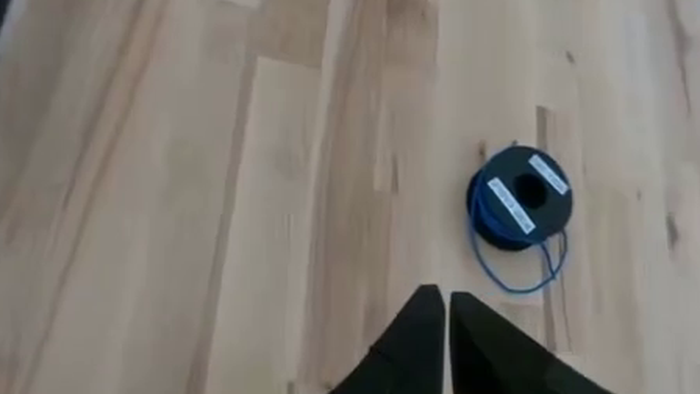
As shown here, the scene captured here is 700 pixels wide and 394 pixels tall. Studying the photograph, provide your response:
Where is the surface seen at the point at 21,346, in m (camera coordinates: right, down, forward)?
(-0.163, 0.075, 0.264)

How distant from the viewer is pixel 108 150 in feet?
1.00

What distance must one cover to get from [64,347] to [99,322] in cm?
1.9

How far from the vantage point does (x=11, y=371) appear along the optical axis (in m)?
0.26

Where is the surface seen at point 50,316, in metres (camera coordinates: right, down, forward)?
(-0.153, 0.062, 0.271)

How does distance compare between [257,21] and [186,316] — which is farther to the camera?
[257,21]

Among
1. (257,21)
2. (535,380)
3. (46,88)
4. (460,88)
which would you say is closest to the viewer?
(535,380)

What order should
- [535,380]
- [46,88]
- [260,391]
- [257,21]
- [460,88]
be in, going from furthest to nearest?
[460,88] > [257,21] > [46,88] > [260,391] > [535,380]

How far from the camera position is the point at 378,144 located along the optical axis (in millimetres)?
355

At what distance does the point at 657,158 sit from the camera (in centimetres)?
42.7

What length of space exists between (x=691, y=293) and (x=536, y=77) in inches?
8.76

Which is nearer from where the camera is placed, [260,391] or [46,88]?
[260,391]

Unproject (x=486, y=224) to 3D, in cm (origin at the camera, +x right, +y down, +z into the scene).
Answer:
(9.6, 1.9, 34.5)

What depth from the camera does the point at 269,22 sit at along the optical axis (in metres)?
0.36

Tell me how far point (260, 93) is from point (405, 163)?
0.11 metres

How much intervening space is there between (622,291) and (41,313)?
38.5cm

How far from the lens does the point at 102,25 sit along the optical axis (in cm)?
33.0

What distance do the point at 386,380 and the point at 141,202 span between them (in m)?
0.27

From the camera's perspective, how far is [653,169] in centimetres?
42.2

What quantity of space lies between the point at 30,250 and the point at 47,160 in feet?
0.17

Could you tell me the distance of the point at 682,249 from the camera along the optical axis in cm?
40.2

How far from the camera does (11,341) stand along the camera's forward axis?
0.865 ft

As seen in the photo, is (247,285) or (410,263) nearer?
(247,285)
